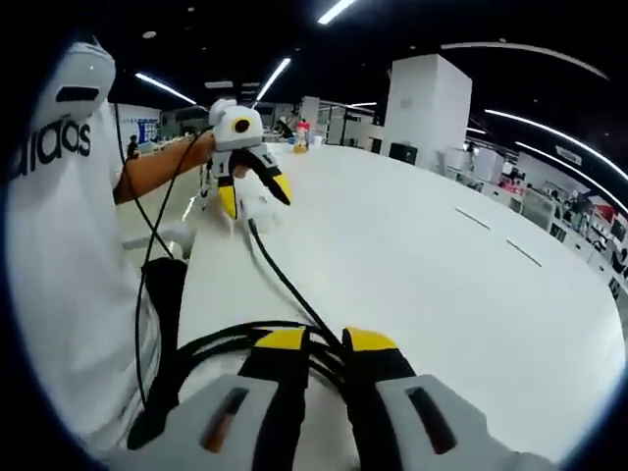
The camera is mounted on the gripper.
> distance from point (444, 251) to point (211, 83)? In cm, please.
~682.8 centimetres
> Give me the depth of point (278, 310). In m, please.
~0.152 metres
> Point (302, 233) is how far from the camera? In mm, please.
~269 millimetres
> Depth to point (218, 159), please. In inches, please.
~10.2 inches
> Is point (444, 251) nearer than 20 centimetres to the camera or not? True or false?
false
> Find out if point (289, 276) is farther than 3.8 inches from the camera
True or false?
true
